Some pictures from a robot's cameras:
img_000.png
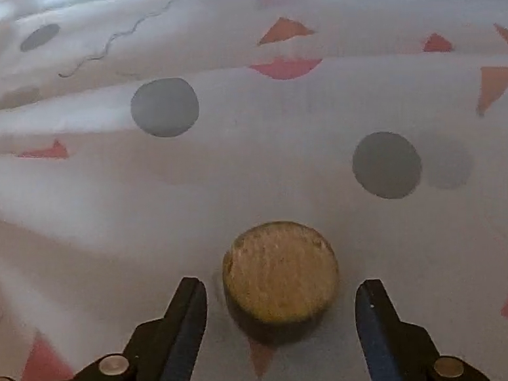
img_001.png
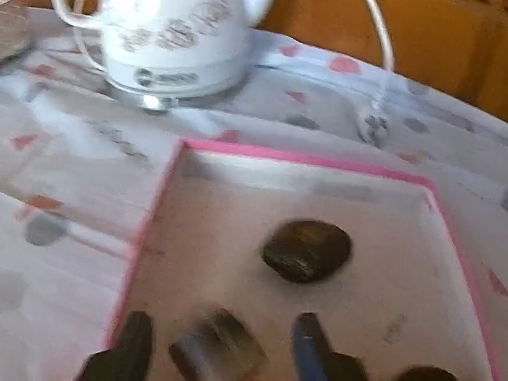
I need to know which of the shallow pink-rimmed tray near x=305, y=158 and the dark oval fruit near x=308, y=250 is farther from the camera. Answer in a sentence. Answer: Ranking the shallow pink-rimmed tray near x=305, y=158 and the dark oval fruit near x=308, y=250 by depth, the farther comes out as the shallow pink-rimmed tray.
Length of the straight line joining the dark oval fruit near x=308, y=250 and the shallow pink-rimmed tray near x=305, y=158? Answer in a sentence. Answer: Measured in 3D, the distance from the dark oval fruit near x=308, y=250 to the shallow pink-rimmed tray near x=305, y=158 is 8.3 centimeters.
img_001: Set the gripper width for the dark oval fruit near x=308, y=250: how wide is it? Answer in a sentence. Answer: The real-world width of the dark oval fruit near x=308, y=250 is close to 3.9 centimeters.
